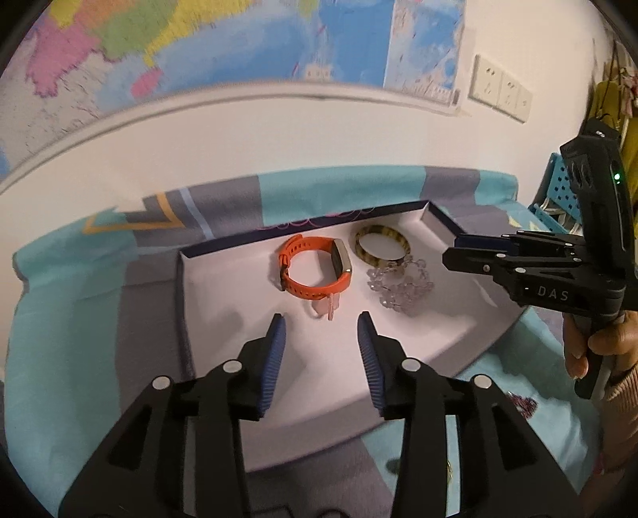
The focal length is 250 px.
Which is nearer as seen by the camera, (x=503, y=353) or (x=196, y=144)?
(x=503, y=353)

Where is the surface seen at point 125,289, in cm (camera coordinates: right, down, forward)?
(-19.4, 3.2, 18.5)

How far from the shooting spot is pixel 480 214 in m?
0.344

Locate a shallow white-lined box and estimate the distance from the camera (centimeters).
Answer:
(239, 287), 20.7 centimeters

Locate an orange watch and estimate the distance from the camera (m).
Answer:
(303,289), 0.195 m

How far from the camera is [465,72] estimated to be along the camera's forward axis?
0.836ft

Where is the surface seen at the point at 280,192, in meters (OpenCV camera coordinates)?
(-0.048, -0.077, 0.282)

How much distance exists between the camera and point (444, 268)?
9.72 inches

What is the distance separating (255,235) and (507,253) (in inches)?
8.75

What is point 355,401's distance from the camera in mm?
147

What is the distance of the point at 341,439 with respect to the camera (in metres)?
0.110

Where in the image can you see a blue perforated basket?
[558,191]

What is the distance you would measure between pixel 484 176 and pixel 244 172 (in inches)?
18.11

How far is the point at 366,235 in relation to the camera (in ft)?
0.898

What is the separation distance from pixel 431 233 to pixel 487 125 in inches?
11.55

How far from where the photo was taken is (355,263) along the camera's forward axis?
0.792ft

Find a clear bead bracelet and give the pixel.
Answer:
(399, 305)

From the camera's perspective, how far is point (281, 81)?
211mm

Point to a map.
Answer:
(199, 48)

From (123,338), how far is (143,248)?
0.135 m

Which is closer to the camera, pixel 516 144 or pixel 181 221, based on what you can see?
pixel 181 221

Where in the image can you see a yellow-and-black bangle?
(383, 230)

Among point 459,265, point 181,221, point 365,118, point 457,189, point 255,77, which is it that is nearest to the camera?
point 459,265
